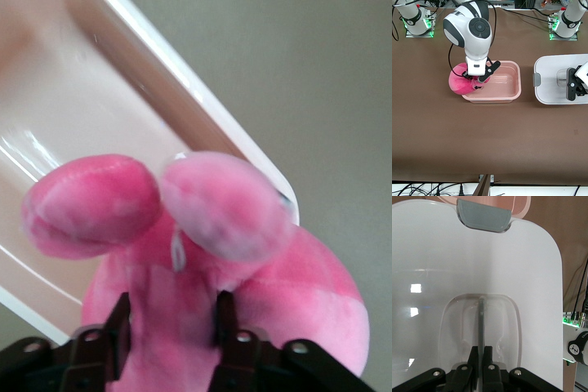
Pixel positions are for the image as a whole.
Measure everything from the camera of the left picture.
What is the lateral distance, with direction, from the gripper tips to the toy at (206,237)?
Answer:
Right: 1.4 cm.
